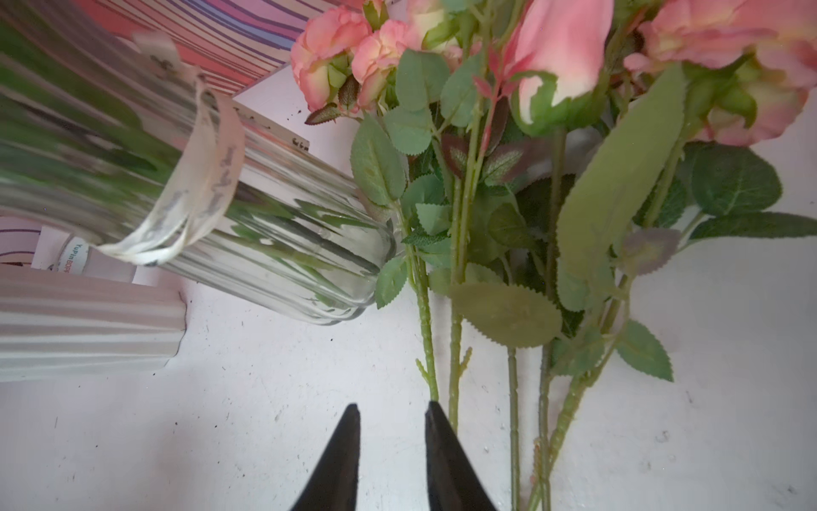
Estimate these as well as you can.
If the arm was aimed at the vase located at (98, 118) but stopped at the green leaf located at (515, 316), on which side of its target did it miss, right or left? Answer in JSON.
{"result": "right"}
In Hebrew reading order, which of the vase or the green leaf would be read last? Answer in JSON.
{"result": "the vase"}
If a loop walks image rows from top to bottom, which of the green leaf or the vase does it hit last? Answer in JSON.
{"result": "the green leaf"}
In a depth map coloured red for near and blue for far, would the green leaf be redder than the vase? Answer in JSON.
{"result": "no"}
